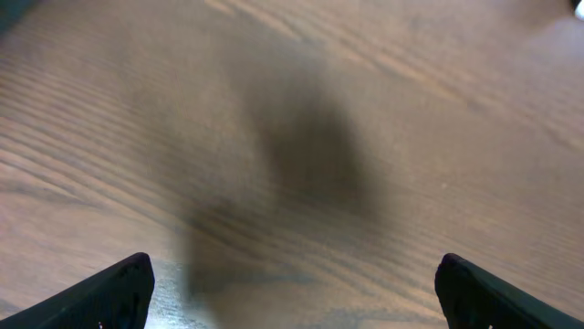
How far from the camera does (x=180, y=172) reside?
204 mm

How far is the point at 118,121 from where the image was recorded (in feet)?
0.68

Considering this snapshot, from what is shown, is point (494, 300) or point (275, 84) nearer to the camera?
point (494, 300)

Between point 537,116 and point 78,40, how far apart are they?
401 millimetres

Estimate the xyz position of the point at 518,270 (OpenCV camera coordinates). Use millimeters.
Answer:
(175, 81, 228)

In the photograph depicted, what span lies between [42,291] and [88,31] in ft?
0.60

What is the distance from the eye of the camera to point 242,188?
0.21 meters

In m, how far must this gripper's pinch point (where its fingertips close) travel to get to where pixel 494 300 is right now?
0.06

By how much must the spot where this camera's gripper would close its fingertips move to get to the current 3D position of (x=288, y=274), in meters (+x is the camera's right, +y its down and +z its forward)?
(-0.003, 0.039, 0.102)

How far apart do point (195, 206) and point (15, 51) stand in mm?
172

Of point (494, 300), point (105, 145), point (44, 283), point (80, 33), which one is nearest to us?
point (494, 300)

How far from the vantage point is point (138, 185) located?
19.7 cm

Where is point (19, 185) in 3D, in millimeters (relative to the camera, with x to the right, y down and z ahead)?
(-172, 13, 184)

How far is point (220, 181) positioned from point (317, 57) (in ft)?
0.44

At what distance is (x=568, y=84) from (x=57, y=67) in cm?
46.1

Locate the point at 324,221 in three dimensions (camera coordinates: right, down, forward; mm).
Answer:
(22, 40, 212)

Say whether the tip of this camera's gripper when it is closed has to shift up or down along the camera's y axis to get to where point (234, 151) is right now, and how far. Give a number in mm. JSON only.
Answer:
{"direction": "up", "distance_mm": 44}

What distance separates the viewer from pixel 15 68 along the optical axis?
20.6 centimetres

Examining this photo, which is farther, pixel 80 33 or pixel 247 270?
pixel 80 33

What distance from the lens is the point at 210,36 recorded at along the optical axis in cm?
24.2

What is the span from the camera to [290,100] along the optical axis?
0.778 feet

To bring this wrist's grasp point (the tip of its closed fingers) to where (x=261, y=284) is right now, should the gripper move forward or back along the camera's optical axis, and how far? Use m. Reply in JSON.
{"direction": "forward", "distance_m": 0.097}

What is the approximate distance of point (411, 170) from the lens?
23.7 cm

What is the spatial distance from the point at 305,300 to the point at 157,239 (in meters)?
0.10

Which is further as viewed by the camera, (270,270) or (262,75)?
(262,75)

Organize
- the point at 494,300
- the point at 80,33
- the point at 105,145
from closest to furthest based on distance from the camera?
the point at 494,300 < the point at 105,145 < the point at 80,33

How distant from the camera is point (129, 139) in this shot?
20.5cm
